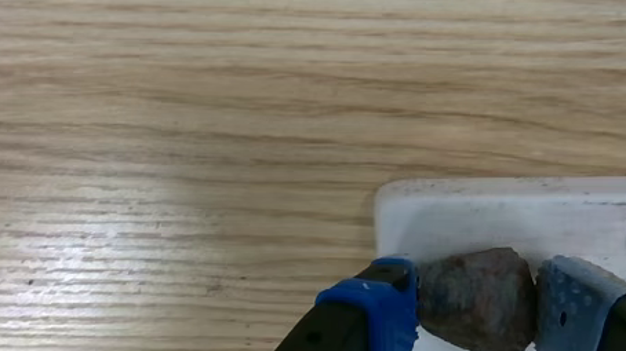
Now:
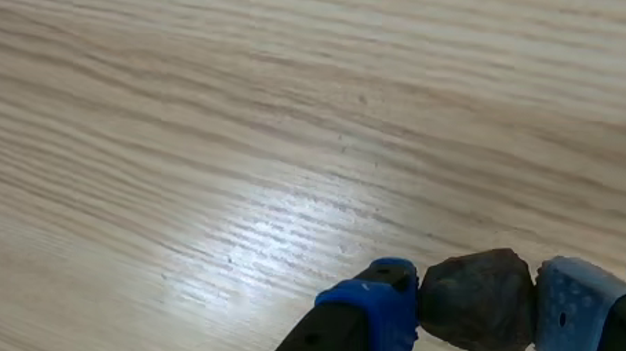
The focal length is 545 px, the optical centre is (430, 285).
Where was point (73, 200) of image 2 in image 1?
out of view
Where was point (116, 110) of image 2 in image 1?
out of view
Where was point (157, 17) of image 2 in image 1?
out of view
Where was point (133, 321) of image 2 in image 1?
out of view
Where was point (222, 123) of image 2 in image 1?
out of view
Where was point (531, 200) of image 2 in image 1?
[177, 170]
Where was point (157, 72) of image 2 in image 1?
out of view
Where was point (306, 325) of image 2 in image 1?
on the gripper
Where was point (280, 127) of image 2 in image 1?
out of view
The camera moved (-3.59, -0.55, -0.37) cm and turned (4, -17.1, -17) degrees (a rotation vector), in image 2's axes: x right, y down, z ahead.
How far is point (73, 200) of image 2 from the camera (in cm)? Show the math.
Same point in image 1: out of view, so can't triangulate
Depth by eye: about 20.7 cm
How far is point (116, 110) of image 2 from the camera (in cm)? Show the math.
Same point in image 1: out of view, so can't triangulate
Depth by eye: about 18.2 cm
